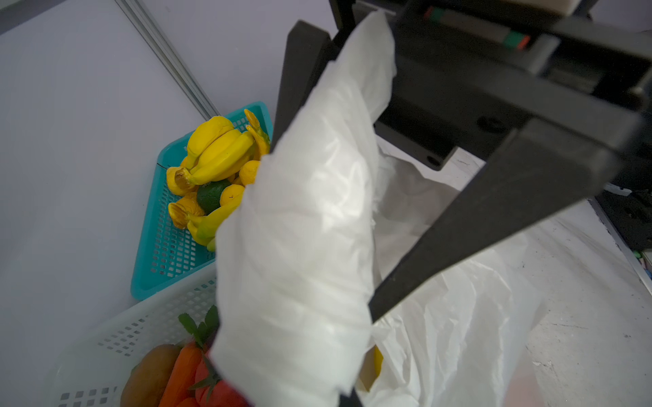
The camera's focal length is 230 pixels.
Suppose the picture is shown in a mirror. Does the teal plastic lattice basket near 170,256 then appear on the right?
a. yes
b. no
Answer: a.
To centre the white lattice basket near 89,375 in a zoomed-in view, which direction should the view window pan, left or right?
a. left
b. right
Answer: a.
